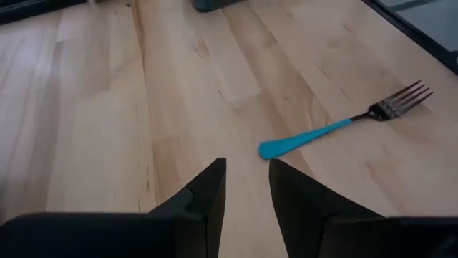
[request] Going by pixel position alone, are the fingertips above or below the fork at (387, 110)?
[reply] The fingertips appear below the fork at (387, 110) in the image.
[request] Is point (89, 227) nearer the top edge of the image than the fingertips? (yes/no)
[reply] No.
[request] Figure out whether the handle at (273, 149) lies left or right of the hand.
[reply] right
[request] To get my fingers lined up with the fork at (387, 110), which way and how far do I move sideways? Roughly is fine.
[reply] Maybe 149 millimetres to the right.
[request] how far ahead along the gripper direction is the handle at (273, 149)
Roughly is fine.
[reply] The handle at (273, 149) is 109 millimetres ahead.
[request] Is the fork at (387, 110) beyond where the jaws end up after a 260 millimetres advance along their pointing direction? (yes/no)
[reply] no
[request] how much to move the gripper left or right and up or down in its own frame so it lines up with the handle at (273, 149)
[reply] You'd move 31 millimetres to the right and 38 millimetres down.
